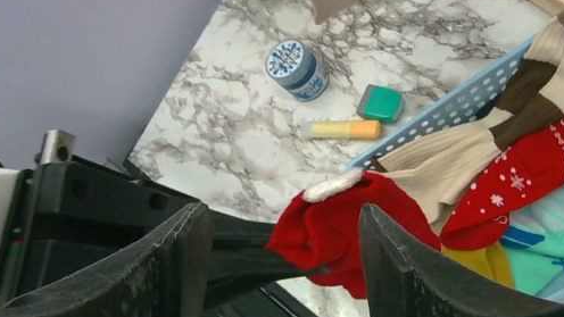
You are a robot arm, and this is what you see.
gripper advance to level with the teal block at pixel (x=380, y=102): 33.4 centimeters
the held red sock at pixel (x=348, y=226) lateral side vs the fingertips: Right
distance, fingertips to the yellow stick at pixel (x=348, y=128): 44.2 centimeters
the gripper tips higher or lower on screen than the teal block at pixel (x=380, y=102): Lower
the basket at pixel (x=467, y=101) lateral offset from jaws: Right 18.3 centimeters
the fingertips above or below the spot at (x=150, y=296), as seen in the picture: Above
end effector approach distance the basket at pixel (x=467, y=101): 26.3 centimeters
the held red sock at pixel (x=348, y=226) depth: 20.0 centimeters
